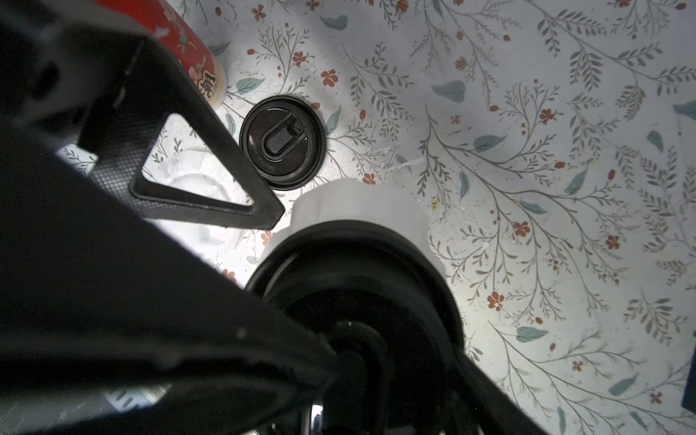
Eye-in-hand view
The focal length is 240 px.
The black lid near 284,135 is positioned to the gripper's left.
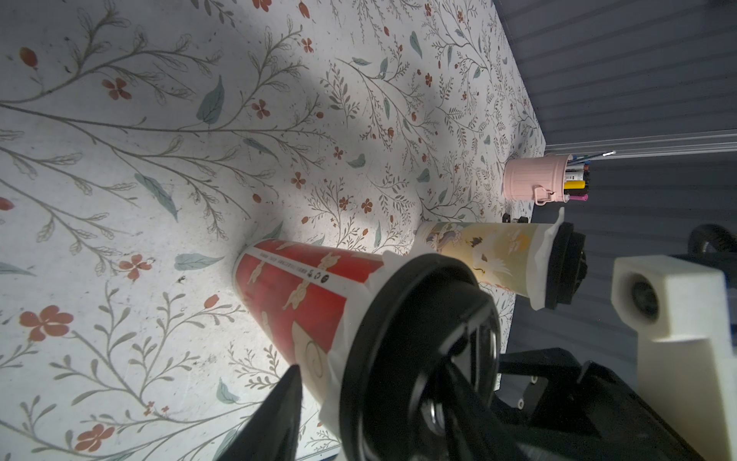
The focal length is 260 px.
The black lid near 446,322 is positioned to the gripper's right.
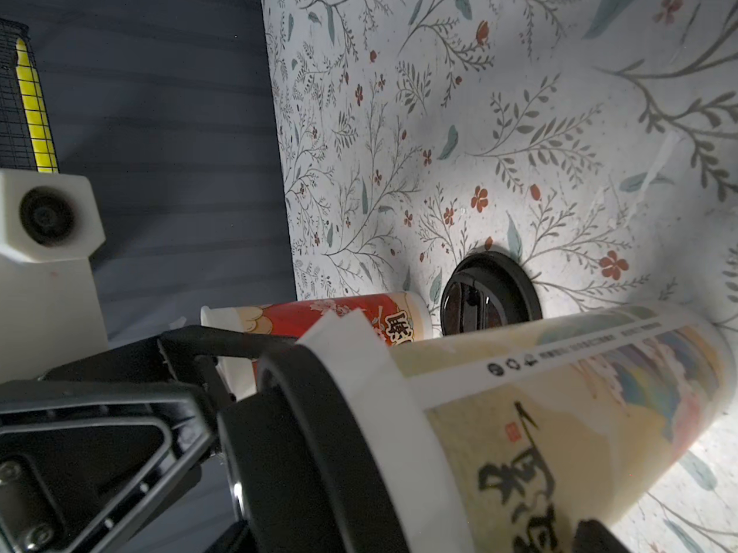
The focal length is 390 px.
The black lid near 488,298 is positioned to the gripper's right.
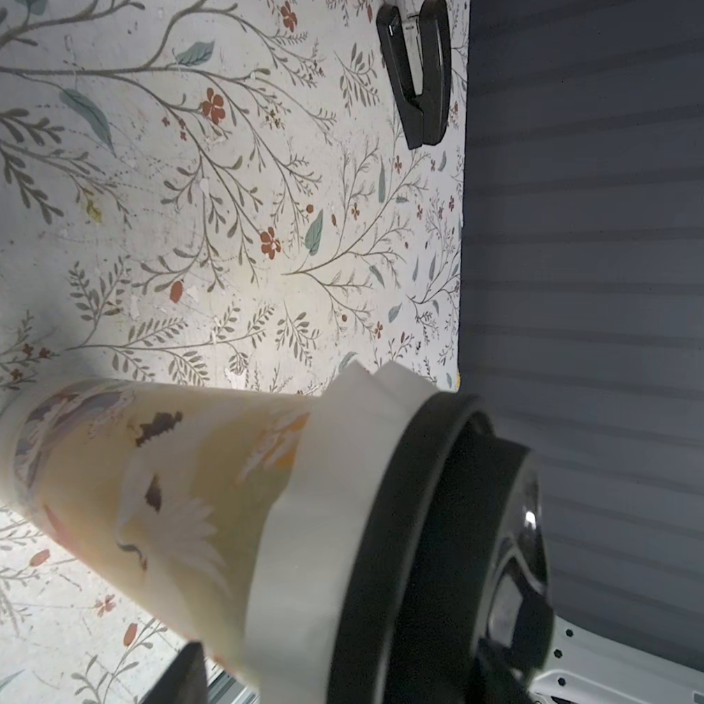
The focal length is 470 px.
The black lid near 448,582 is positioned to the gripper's right.
